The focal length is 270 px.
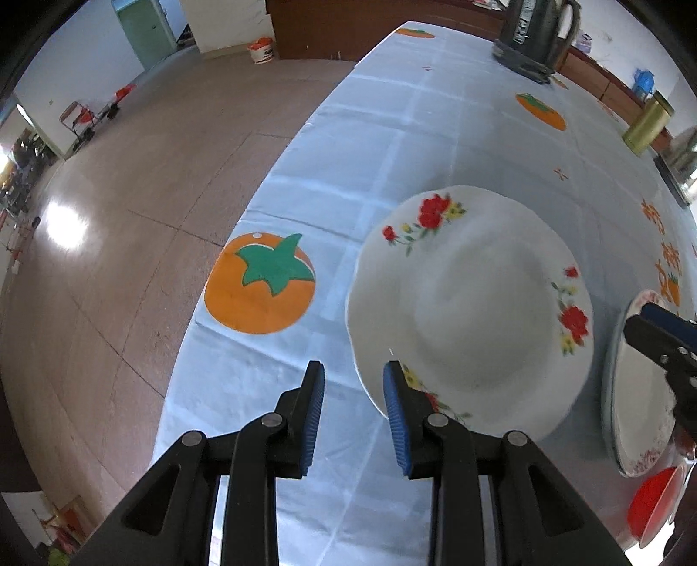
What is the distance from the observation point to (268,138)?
1347mm

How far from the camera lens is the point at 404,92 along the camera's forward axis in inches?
9.79

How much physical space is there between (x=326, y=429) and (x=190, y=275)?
4.083 feet

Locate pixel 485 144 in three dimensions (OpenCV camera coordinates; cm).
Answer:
(14.0, -16.2, 21.9)

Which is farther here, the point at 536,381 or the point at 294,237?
the point at 294,237

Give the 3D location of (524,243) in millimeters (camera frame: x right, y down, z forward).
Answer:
(129, -42, 167)

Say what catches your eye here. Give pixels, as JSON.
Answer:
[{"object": "red bowl", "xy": [653, 505]}, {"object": "pink-flowered plate", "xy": [636, 418]}]

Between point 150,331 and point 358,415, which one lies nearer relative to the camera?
point 358,415

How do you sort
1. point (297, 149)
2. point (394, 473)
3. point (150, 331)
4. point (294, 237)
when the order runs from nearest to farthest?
point (394, 473) < point (294, 237) < point (297, 149) < point (150, 331)

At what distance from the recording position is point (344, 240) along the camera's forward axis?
191 mm

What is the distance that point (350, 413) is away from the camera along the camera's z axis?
0.16 metres

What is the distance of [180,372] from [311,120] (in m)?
0.27

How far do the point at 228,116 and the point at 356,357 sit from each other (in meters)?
2.10

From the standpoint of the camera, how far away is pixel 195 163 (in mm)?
1337

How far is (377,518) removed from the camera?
0.14 meters

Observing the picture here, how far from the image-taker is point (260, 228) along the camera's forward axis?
198mm

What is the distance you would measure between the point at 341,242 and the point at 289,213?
0.05 metres

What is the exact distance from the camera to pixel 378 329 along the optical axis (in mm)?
151
